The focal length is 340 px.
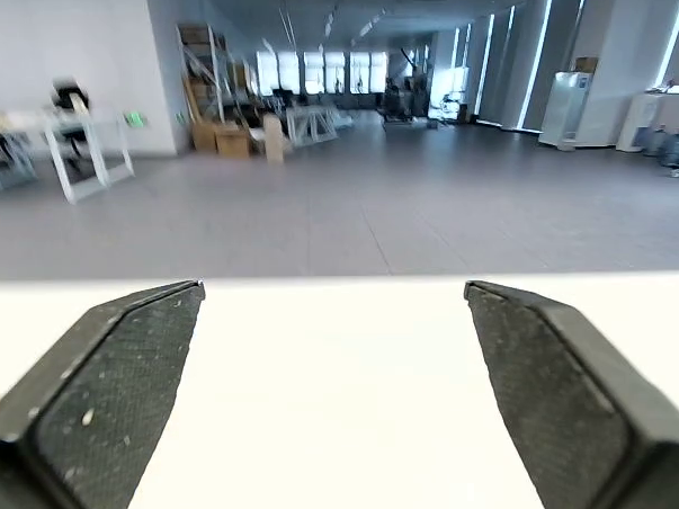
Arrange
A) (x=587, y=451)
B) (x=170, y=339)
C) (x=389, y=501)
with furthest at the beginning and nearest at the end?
1. (x=389, y=501)
2. (x=170, y=339)
3. (x=587, y=451)

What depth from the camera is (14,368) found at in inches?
11.91

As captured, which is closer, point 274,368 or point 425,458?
point 425,458

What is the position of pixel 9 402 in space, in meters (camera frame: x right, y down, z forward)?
(-0.052, 0.023, 0.051)

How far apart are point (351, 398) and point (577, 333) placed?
0.248m

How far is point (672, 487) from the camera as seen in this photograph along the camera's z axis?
0.142 feet

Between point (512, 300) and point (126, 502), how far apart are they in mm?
90

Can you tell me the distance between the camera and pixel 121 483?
0.206 ft

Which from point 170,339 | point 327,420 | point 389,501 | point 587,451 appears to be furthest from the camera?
point 327,420

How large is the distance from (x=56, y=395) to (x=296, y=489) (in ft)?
0.690

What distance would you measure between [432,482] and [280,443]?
0.357ft

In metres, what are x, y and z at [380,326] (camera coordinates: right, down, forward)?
(0.044, 0.078, 0.370)

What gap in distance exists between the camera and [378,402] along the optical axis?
0.281m

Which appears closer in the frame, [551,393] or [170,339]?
[551,393]

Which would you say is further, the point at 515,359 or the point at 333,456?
the point at 333,456

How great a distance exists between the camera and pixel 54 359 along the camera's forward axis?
0.059 meters

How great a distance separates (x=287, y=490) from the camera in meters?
0.216

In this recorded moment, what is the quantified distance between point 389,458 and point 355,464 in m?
0.025

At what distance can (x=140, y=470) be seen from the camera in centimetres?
6.9

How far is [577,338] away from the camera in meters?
0.062

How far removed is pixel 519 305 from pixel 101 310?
0.292ft

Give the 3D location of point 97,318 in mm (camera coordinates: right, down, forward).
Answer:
(-49, 13, 69)

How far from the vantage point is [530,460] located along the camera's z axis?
0.067 metres
